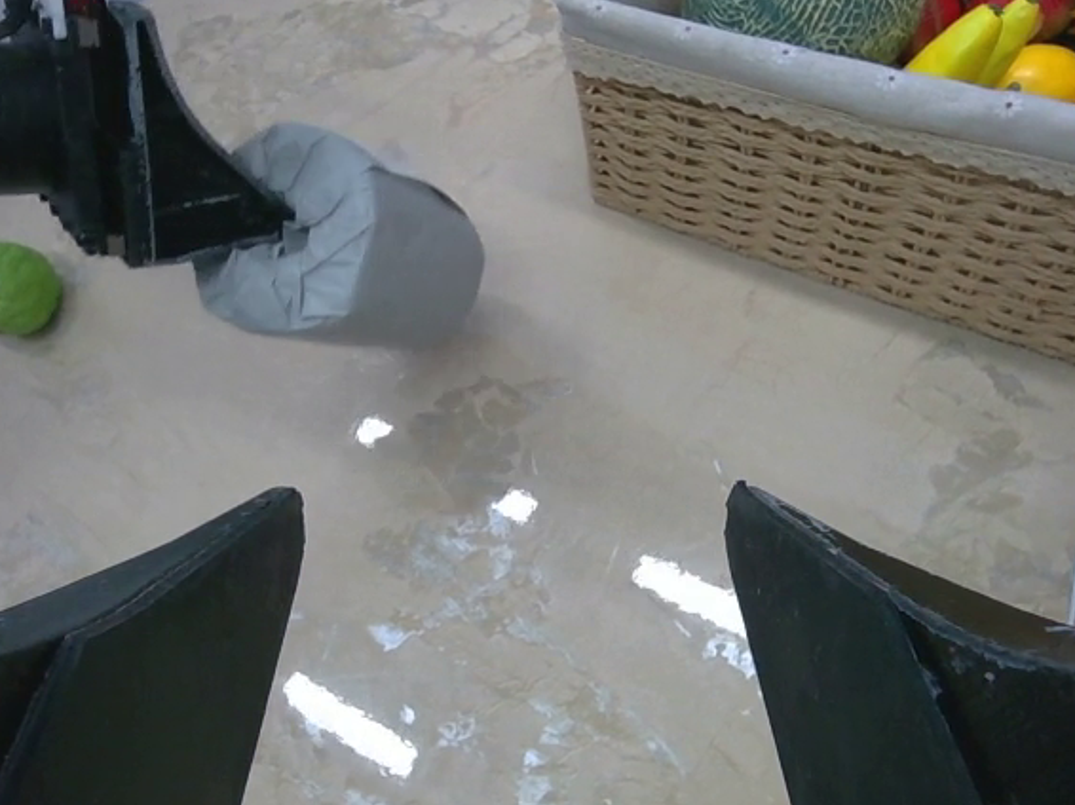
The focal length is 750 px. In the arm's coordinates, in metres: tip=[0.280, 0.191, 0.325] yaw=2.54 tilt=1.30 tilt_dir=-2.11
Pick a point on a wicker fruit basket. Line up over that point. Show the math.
Wicker fruit basket: pixel (948, 200)
Where the gripper would land: (619, 656)
Gap right in the image ≈ 0.183 m
Gap up in the image ≈ 0.204 m
Image right, in the arm's axes = (cos(yaw), sin(yaw)) = (cos(2.54), sin(2.54)) = (-0.824, 0.566)
Image up, in the arm's axes = (-sin(yaw), cos(yaw)) = (-0.566, -0.824)
Move = gap right × image right + gap up × image up = 0.183 × (-0.824, 0.566) + 0.204 × (-0.566, -0.824) = (-0.266, -0.065) m
Target = tip + move = (0.280, 0.191) + (-0.266, -0.065) = (0.014, 0.126) m
Length of the move = √((-0.266)² + (-0.065)²) = 0.274 m
Already lined up (within 0.02 m)? 0.274 ≥ 0.02, so no
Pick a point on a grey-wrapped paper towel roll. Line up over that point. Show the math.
Grey-wrapped paper towel roll: pixel (378, 261)
Where the gripper would land: (619, 656)
Gap right in the image ≈ -0.089 m
Gap up in the image ≈ 0.156 m
Image right, in the arm's axes = (cos(yaw), sin(yaw)) = (cos(2.54), sin(2.54)) = (-0.824, 0.566)
Image up, in the arm's axes = (-sin(yaw), cos(yaw)) = (-0.566, -0.824)
Move = gap right × image right + gap up × image up = -0.089 × (-0.824, 0.566) + 0.156 × (-0.566, -0.824) = (-0.015, -0.179) m
Target = tip + move = (0.280, 0.191) + (-0.015, -0.179) = (0.265, 0.012) m
Length of the move = √((-0.015)² + (-0.179)²) = 0.180 m
Already lined up (within 0.02 m)? 0.180 ≥ 0.02, so no
